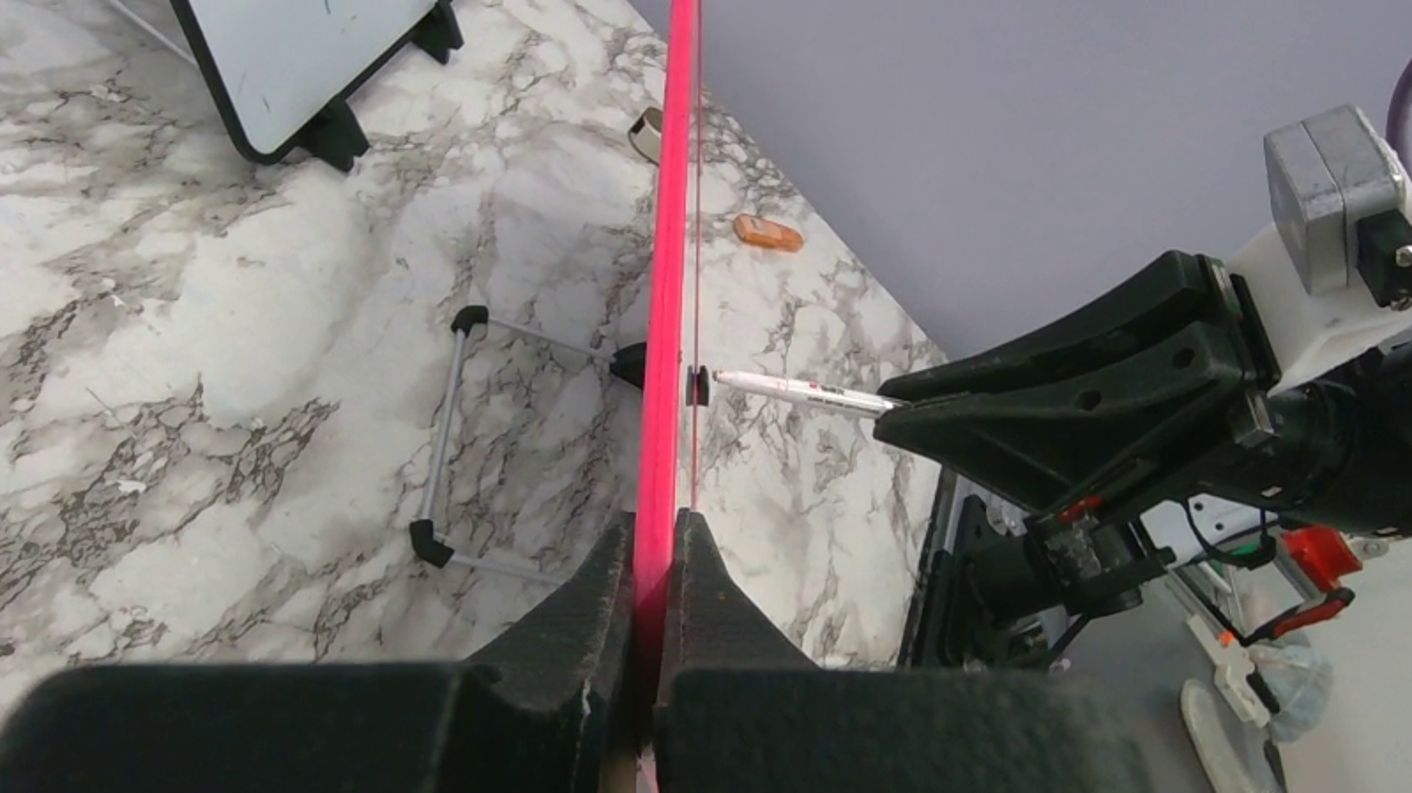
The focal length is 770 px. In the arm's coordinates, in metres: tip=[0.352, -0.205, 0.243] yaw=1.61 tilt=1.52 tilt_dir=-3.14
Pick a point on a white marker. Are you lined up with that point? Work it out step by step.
White marker: at (847, 401)
Spot straight below the gripper: (331, 763)
Gap right in the image: about 0.127 m
Gap up in the image: about 0.126 m
Image right, in the arm's axes = (cos(yaw), sin(yaw)) = (cos(1.61), sin(1.61)) = (-0.039, 0.999)
Image up, in the arm's axes = (-sin(yaw), cos(yaw)) = (-0.999, -0.039)
Move = gap right * image right + gap up * image up = 0.127 * (-0.039, 0.999) + 0.126 * (-0.999, -0.039) = (-0.131, 0.122) m
New position = tip + move = (0.352, -0.205) + (-0.131, 0.122) = (0.221, -0.083) m
Distance to move = sqrt((-0.131)^2 + 0.122^2) = 0.179 m
Lined up (within 0.02 m)? 0.179 >= 0.02, so no
